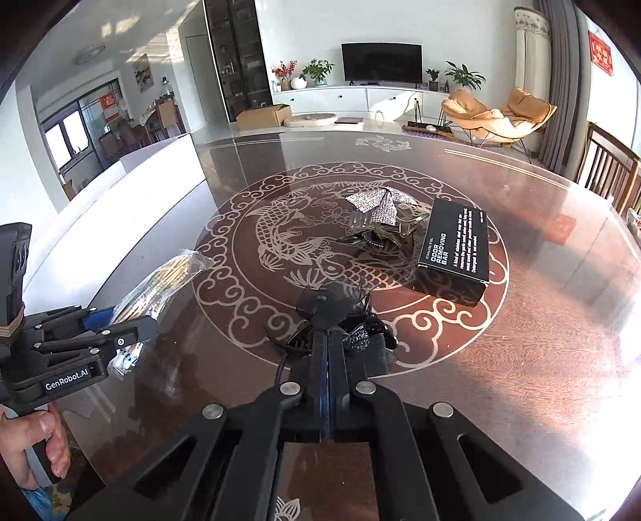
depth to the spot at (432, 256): 17.4 cm
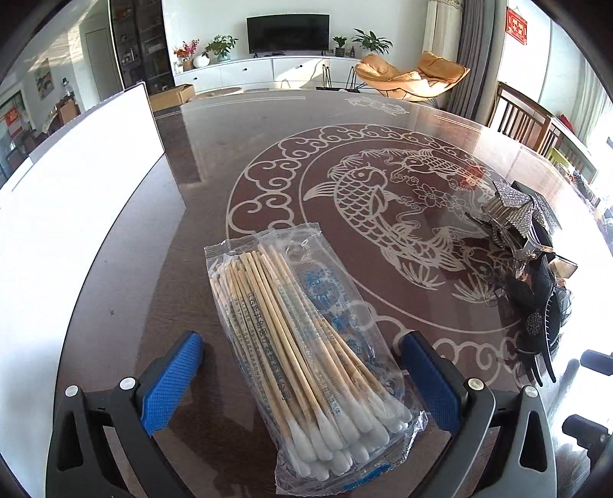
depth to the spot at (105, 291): 12.7 cm
